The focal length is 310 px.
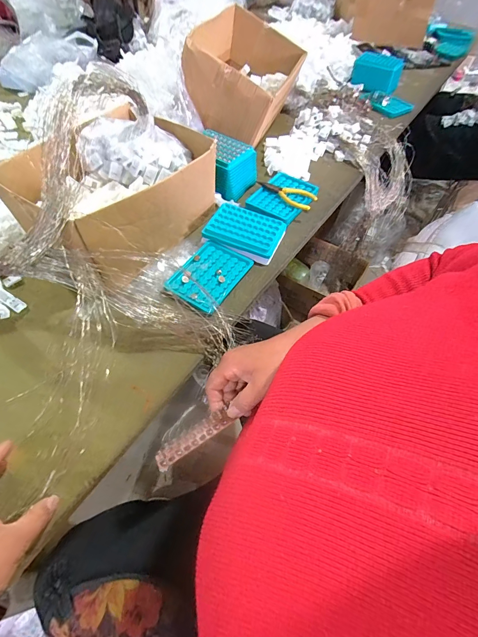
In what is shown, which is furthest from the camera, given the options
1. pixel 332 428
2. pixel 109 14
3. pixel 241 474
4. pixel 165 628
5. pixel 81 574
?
pixel 109 14

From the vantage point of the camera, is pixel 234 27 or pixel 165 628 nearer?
pixel 165 628

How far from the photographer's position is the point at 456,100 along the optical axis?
3.847ft

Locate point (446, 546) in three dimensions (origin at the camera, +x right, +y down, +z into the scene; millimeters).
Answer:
(92, 101, 139)

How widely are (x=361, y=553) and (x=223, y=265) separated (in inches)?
17.44

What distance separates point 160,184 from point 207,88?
1.121 ft

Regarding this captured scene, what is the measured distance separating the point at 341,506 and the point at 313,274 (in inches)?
48.86

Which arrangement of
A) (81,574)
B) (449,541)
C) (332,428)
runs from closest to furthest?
1. (449,541)
2. (332,428)
3. (81,574)

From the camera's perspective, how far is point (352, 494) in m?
0.175

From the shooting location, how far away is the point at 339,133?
2.502 feet

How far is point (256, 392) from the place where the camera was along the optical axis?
0.350 meters

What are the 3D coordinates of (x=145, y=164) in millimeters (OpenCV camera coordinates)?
(-143, -236, 480)

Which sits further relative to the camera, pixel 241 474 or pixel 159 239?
pixel 159 239

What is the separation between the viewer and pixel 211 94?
2.125 ft

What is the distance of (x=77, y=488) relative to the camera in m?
0.354

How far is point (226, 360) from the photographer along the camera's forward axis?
1.202 ft

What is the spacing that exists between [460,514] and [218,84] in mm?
752

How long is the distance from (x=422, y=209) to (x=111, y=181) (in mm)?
1838

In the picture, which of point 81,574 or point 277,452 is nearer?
point 277,452

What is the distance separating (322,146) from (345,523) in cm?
80.5

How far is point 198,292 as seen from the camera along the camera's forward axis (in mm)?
499

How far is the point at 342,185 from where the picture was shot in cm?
68.6

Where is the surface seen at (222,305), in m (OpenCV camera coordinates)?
(-0.025, -0.020, 0.482)
